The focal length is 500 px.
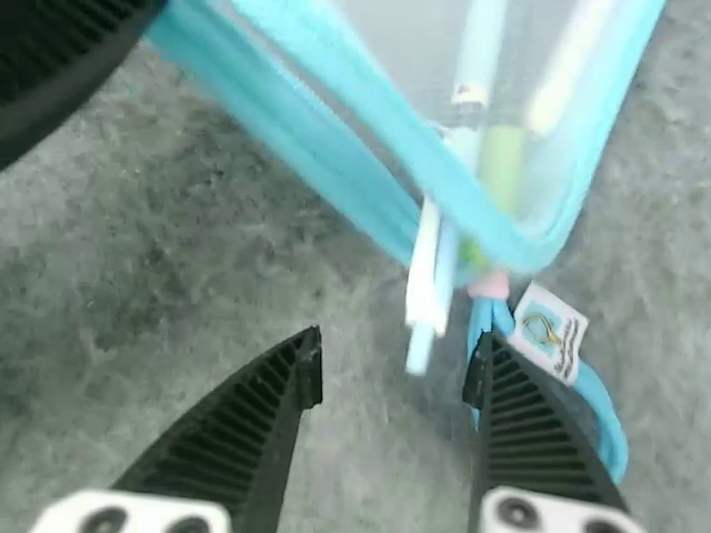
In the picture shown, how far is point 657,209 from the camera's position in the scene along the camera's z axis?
200 mm

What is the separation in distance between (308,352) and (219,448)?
1.39 inches

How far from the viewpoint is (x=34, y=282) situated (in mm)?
171

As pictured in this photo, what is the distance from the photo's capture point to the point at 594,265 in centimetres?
19.7

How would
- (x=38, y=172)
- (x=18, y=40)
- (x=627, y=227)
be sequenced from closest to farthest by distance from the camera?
(x=18, y=40), (x=38, y=172), (x=627, y=227)

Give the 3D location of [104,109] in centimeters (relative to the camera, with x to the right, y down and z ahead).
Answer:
(-9.0, -5.4, 17.3)

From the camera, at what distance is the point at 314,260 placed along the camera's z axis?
0.599ft

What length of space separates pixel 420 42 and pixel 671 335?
0.152 meters

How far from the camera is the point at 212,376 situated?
0.584 ft

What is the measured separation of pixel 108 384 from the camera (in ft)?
0.570

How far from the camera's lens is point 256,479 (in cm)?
8.5

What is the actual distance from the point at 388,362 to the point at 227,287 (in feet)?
0.213

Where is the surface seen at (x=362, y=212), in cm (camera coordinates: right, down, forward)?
(-0.1, -1.7, 15.9)

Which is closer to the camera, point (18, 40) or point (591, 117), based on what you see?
point (18, 40)

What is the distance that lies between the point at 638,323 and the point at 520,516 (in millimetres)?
152

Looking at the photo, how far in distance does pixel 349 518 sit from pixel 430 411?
1.91 inches

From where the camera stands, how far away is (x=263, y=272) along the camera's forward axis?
0.180 metres

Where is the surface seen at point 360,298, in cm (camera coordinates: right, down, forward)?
(-0.2, 1.2, 18.5)

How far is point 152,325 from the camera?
0.575 feet

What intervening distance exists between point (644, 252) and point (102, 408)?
21.0 centimetres

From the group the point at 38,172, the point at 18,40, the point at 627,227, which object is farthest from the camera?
the point at 627,227

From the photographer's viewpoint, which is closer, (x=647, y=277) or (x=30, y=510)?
(x=30, y=510)

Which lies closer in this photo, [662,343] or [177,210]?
[177,210]
